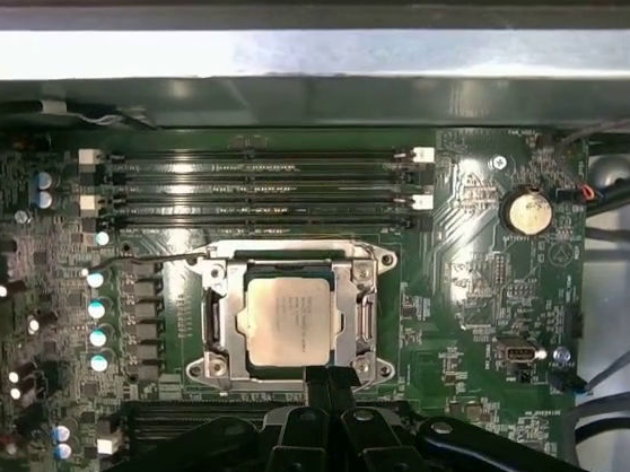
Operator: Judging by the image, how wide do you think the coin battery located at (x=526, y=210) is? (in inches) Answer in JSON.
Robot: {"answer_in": 1.0}
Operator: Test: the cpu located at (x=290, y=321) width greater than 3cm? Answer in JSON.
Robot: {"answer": true}
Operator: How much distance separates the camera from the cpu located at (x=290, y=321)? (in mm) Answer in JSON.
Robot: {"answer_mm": 213}
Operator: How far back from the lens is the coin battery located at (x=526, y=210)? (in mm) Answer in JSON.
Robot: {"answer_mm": 210}
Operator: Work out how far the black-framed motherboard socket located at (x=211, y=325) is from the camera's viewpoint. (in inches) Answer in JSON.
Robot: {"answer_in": 8.5}
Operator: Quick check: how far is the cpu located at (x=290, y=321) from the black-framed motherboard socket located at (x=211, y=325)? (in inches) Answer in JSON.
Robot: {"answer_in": 1.5}
